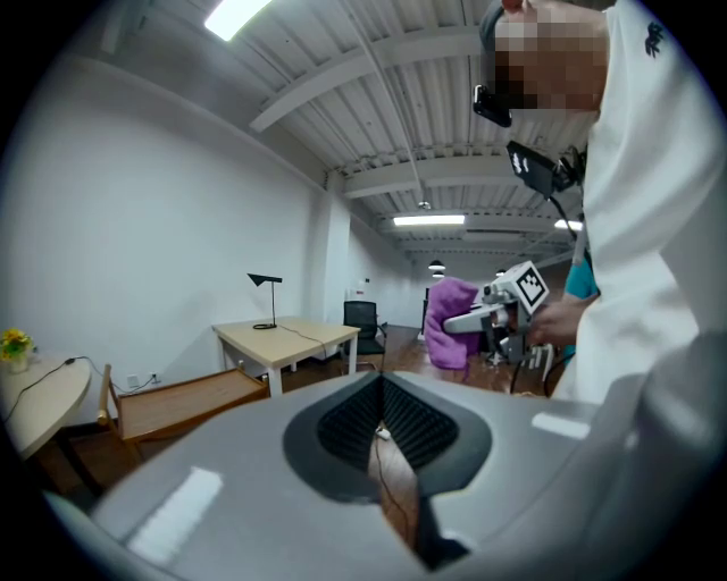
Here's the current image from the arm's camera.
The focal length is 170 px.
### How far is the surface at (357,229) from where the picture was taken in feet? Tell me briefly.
The surface at (357,229) sits 11 feet from the camera.

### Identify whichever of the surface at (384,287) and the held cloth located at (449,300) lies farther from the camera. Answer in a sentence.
When the surface at (384,287) and the held cloth located at (449,300) are compared by camera distance, the farther is the surface at (384,287).

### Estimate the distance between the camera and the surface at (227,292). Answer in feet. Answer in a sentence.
In this image, the depth of the surface at (227,292) is roughly 4 feet.

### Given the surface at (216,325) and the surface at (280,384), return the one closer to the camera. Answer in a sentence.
Of the surface at (280,384) and the surface at (216,325), the one nearer the lens is the surface at (280,384).

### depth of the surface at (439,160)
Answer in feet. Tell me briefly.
The surface at (439,160) is at a depth of 6 feet.

